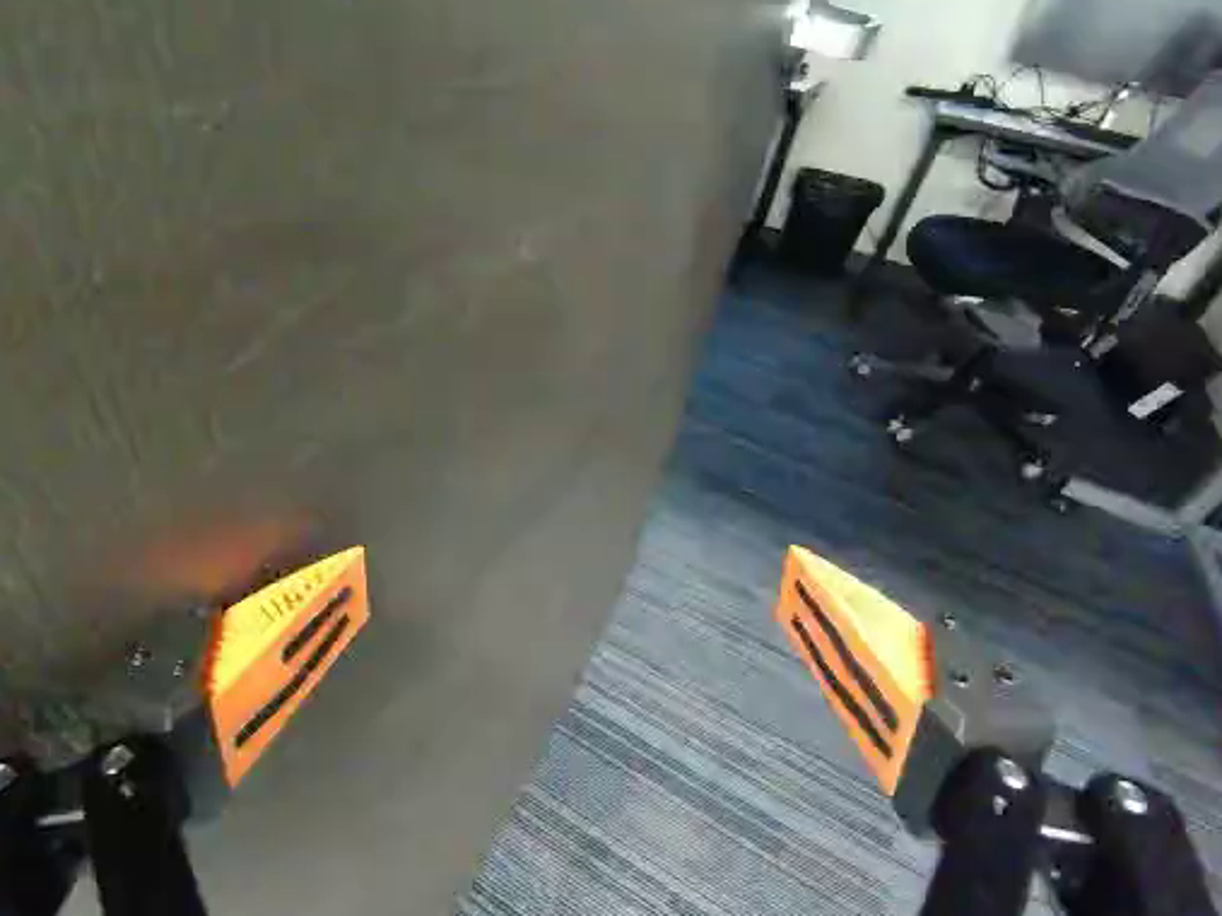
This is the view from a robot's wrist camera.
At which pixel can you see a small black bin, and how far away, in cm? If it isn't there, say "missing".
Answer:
column 825, row 220, 252 centimetres
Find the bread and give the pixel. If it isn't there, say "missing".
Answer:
missing
